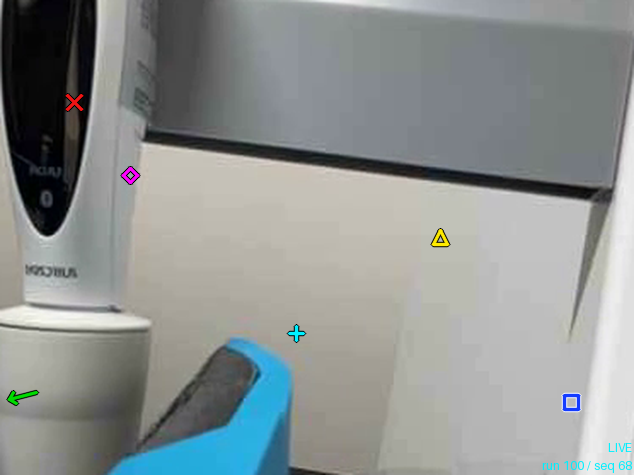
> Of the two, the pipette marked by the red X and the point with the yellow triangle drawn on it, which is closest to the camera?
pipette marked by the red X
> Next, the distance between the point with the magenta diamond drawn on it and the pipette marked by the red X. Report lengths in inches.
0.8
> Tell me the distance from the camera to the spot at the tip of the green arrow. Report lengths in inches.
6.4
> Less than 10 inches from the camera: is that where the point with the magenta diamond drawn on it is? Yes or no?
yes
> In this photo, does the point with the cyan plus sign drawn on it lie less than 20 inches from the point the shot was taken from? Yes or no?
no
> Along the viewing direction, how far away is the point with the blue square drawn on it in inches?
6.9
